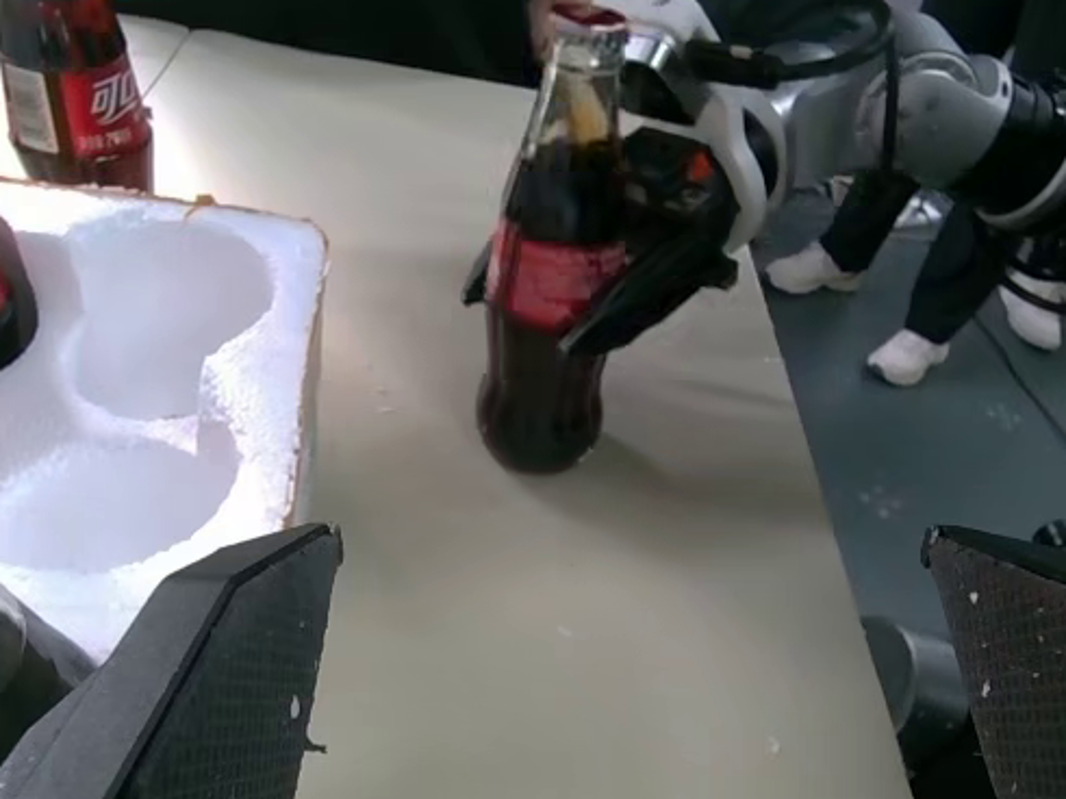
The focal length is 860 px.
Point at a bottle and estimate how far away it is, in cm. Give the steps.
Position in the image: (559, 244)
Endpoints: (526, 472), (593, 8)
Apparent span = √((593 - 526)² + (472 - 8)²) = 469 px
True span ≈ 16.9 cm
Distance = focal length × true span / apparent span = 860 × 16.9 / 469 = 31.0 cm
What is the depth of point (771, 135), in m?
0.325
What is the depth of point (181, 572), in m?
0.081
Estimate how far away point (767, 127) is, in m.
0.322
